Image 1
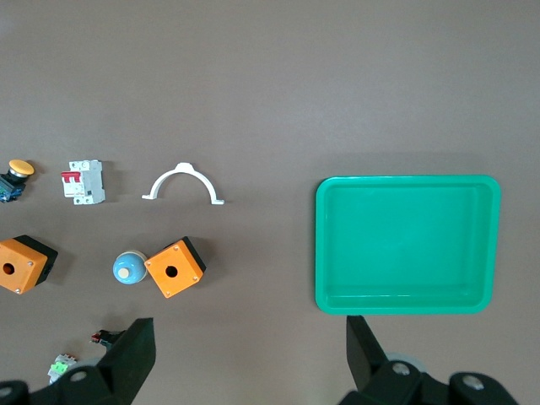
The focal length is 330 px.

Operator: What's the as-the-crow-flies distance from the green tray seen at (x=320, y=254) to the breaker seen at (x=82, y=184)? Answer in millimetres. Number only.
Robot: 438
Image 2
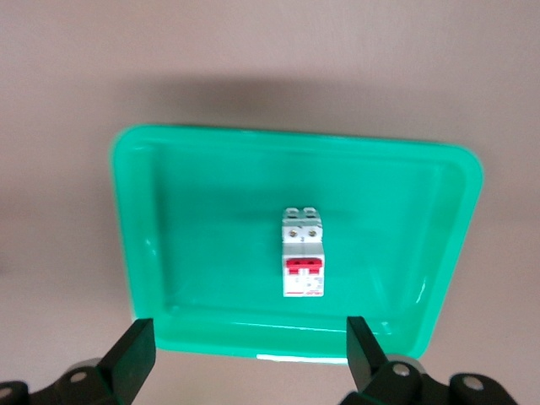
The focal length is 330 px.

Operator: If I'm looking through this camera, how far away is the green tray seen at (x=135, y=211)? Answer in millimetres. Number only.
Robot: 318
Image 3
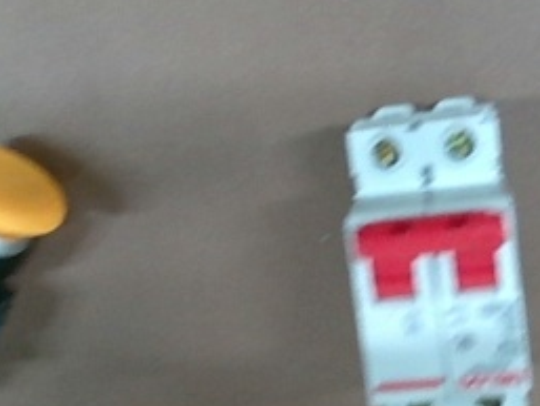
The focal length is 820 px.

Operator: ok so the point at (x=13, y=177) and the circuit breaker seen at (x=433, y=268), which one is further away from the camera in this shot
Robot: point at (x=13, y=177)
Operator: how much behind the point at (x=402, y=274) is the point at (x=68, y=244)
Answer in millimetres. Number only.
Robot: 90
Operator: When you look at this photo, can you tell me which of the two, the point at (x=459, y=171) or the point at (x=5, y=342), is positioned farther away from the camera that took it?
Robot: point at (x=5, y=342)
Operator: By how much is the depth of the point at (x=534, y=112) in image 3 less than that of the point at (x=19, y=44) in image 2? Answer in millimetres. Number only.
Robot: 55
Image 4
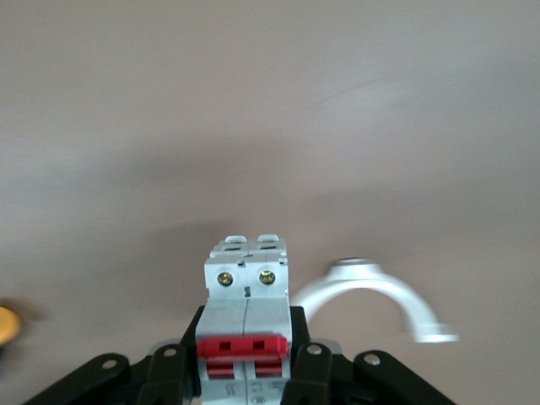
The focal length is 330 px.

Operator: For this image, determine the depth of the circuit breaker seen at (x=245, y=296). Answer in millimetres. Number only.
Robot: 141
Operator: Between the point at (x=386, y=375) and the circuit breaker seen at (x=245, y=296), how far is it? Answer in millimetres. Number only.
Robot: 64
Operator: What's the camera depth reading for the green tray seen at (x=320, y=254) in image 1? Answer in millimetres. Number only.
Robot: 607
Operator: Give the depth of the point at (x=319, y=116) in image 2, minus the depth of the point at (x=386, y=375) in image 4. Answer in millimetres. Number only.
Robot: 196
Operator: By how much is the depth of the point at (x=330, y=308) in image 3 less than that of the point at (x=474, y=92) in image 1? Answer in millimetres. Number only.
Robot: 331
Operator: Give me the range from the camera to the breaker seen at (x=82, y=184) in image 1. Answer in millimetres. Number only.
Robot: 558
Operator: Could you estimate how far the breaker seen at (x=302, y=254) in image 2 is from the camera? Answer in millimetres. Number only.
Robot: 283
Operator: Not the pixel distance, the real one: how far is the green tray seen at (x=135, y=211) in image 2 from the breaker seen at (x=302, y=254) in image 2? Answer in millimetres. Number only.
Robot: 167
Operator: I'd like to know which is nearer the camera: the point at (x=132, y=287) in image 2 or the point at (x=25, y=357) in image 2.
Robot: point at (x=132, y=287) in image 2
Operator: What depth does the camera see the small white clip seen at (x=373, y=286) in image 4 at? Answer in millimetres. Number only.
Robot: 271
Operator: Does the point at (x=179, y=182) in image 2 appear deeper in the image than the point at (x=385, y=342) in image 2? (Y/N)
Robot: N
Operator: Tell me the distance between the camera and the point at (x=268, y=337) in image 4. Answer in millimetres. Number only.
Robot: 118
